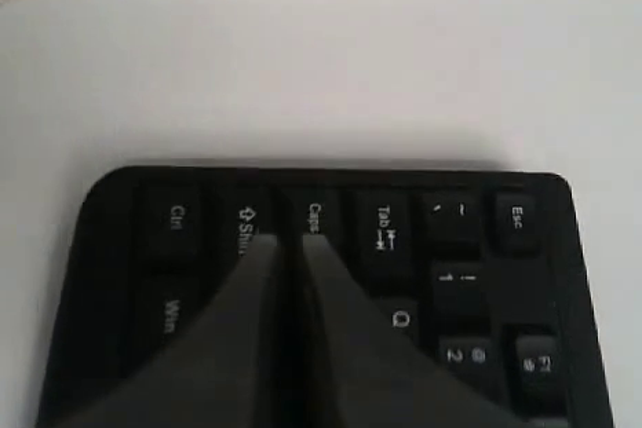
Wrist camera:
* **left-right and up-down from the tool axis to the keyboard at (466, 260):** 4.9 cm to the right / 2.3 cm down
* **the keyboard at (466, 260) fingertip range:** 7.9 cm
